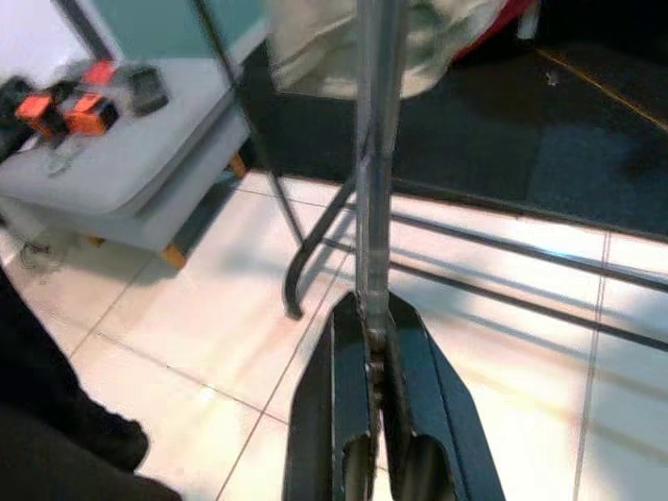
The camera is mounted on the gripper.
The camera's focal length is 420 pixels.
Guess how far pixel <484, 340> is from the lens.
[1] 1.377 metres [2] 0.435 metres [3] 0.774 metres
-> 3
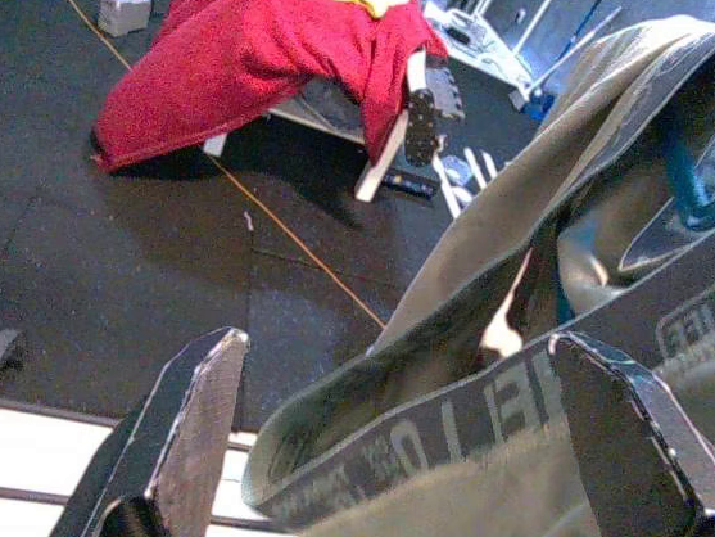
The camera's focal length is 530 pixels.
Guess how far pixel <645, 382> is from the lens.
[1] 0.056 metres [2] 0.083 metres [3] 0.025 metres [4] 0.037 metres
-> 2
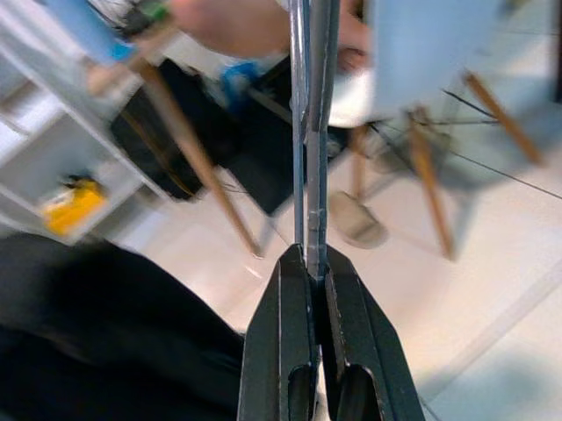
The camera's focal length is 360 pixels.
Guess how far pixel <214, 181> is from the lens.
[1] 0.513 metres [2] 1.702 metres [3] 1.141 metres [4] 0.765 metres
-> 3
